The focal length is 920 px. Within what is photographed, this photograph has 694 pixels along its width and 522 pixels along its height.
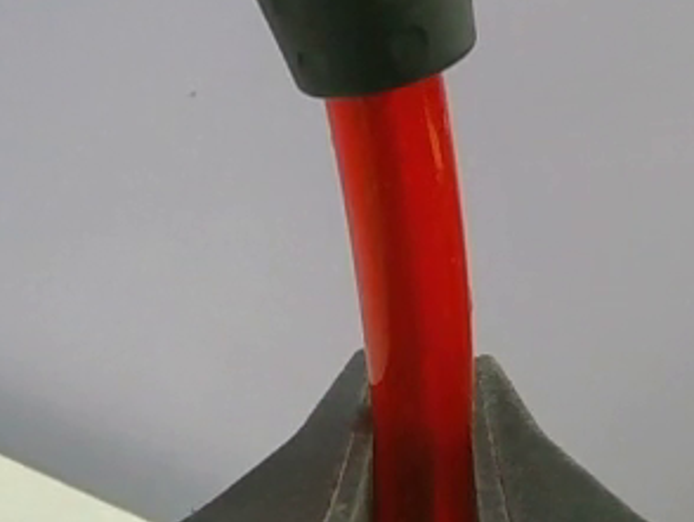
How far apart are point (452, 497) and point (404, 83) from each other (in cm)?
5.2

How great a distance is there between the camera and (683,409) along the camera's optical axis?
80.3 cm

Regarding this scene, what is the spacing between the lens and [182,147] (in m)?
0.792

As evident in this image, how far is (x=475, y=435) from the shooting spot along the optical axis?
0.107 m

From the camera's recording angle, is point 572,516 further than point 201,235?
No

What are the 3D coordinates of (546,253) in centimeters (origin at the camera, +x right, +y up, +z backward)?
(16.9, 0.6, -76.5)

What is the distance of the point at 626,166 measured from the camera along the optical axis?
0.724m

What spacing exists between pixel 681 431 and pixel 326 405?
2.534ft

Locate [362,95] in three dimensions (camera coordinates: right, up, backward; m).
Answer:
(0.002, 0.016, -0.090)

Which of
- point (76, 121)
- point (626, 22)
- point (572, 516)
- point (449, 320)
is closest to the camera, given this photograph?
point (572, 516)

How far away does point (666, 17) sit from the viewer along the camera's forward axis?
2.209 ft

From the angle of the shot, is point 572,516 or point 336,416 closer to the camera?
point 572,516

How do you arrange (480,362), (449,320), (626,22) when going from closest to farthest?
(449,320) < (480,362) < (626,22)

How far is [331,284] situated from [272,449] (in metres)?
0.188

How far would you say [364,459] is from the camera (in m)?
0.099

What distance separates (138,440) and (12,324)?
16.0 centimetres

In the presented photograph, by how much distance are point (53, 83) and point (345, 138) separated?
2.459 ft

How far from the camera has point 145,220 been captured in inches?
32.52

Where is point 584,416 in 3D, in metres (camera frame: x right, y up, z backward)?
(0.217, -0.142, -0.821)

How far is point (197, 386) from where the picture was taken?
2.896 ft

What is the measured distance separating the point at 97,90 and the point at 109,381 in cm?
27.9

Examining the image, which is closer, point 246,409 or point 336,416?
point 336,416

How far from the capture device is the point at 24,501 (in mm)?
841
